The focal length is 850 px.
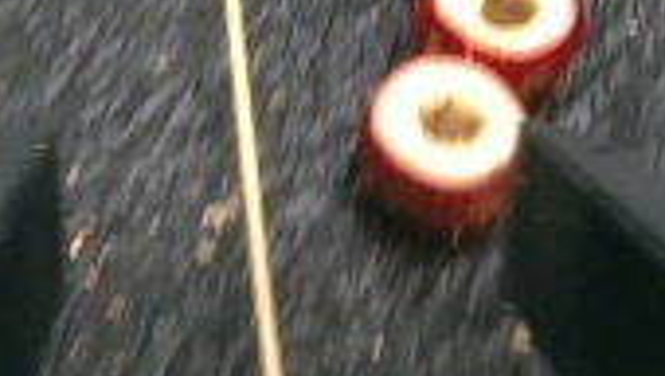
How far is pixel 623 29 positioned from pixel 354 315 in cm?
8.5

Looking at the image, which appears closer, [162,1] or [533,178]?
[533,178]

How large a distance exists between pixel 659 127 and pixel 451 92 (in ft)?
0.14

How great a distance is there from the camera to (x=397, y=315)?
14.7 cm

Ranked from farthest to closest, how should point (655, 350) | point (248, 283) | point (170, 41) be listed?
point (170, 41), point (248, 283), point (655, 350)

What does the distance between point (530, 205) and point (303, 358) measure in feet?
0.18

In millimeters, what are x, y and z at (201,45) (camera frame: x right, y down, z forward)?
(-27, -29, 170)

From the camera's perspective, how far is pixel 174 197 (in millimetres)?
152

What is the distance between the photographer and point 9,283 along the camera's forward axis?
76 mm

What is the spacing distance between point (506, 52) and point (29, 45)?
3.55 inches

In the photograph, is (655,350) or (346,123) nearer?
(655,350)

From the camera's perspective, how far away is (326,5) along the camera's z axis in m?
0.18

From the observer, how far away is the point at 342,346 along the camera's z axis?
0.466ft

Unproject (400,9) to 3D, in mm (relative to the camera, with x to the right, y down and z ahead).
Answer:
(14, -38, 183)

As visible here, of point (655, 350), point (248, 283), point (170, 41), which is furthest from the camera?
point (170, 41)

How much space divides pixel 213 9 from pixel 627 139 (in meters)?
0.08

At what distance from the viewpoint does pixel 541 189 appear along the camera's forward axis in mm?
97

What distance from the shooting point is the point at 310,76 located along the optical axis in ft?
0.56

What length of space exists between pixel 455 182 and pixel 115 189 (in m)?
0.06

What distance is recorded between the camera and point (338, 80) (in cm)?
17.2

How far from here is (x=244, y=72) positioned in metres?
0.17

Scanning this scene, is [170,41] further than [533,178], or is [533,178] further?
[170,41]

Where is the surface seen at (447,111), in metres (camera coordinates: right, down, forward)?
(0.020, -0.014, 0.154)
